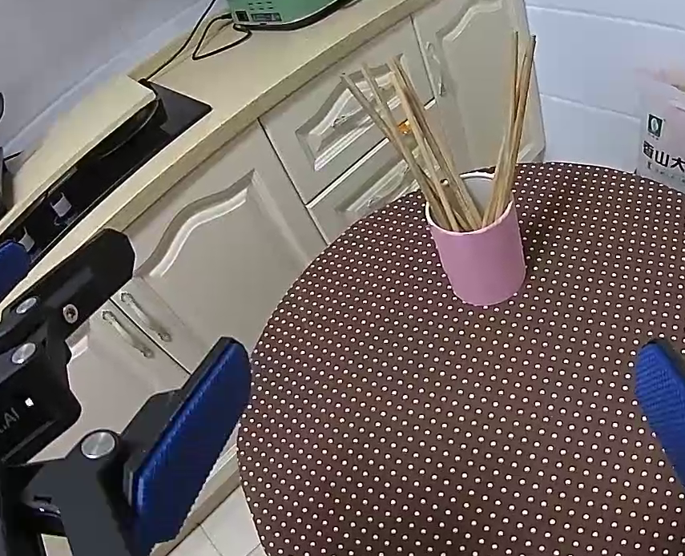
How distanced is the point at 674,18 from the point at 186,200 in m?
1.074

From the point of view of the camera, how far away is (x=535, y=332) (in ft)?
1.413

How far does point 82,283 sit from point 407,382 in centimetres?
36.2

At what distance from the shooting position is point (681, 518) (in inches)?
10.78

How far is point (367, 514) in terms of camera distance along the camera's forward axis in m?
0.387

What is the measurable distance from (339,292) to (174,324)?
17.92 inches

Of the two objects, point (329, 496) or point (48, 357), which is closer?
point (48, 357)

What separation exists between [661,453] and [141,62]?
4.325ft

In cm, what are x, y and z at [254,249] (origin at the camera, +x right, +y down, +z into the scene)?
(-16.8, -5.1, 92.9)

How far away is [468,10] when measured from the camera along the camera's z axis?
98.8cm

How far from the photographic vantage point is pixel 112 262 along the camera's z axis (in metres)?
0.146

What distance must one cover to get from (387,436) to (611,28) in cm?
107.5

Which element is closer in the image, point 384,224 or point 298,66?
point 384,224

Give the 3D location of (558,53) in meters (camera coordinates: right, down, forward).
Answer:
(0.563, -0.598, 1.127)

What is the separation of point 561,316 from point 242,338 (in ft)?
2.320

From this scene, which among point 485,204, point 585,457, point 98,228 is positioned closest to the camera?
point 585,457

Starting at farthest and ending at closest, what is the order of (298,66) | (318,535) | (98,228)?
(298,66) > (98,228) > (318,535)

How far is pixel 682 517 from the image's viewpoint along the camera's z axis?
274 millimetres

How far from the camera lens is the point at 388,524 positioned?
0.375 meters

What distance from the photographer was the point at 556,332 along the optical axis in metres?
0.422

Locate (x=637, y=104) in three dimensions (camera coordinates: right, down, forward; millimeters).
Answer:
(747, -435, 1042)

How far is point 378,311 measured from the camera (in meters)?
0.519

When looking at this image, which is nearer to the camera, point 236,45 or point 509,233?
point 509,233
